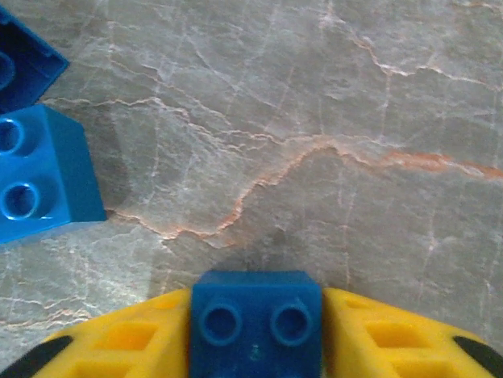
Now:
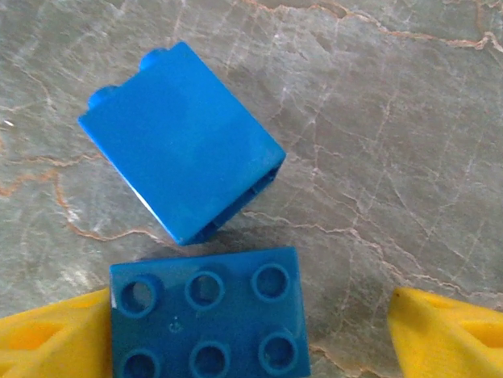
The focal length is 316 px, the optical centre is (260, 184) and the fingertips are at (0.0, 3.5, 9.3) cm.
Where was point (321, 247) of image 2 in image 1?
[125, 121]
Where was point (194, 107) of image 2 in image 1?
out of view
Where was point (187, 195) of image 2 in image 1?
out of view
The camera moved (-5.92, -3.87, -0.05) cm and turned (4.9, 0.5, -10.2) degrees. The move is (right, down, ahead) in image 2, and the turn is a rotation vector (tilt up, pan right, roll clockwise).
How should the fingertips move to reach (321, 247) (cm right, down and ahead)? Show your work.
In image 1: (125, 121)
Lens distortion: small
With the camera's turn undone = (125, 121) rotated by (-4.9, -0.5, 10.2) degrees = (135, 126)
Shift in x = 135 - 321 = -186 px
Pixels from centre = 135 - 260 = -125 px
Depth = (focal length * move right - pixels from centre * move ahead) / shift = (316 * (-5.92) - (-125) * (-0.05)) / (-186) = (-1870.72 - 6.25) / (-186) = -1876.97 / (-186) = 10.1 cm
Right of the camera = (x - centre x) * depth / focal length = (321 - 260) * 10.1 / 316 = 1.9 cm
Down from the camera = (y - centre y) * depth / focal length = (247 - 184) * 10.1 / 316 = 2.0 cm
From the fingertips = (right, down, depth) - fingertips = (1.9, 2.0, 10.1) - (0.0, 3.5, 9.3) = (1.9, -1.5, 0.8) cm
Between the fingers? maybe
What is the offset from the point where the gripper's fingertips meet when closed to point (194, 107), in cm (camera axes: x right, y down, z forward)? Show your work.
In image 1: out of view, so can't triangulate
Estimated depth ≈ 7.8 cm
Right of the camera = (x - centre x) * depth / focal length = (194 - 260) * 7.8 / 316 = -1.6 cm
Down from the camera = (y - centre y) * depth / focal length = (107 - 184) * 7.8 / 316 = -1.9 cm
From the fingertips = (right, down, depth) - fingertips = (-1.6, -1.9, 7.8) - (0.0, 3.5, 9.3) = (-1.6, -5.4, -1.5) cm
Between the fingers? no
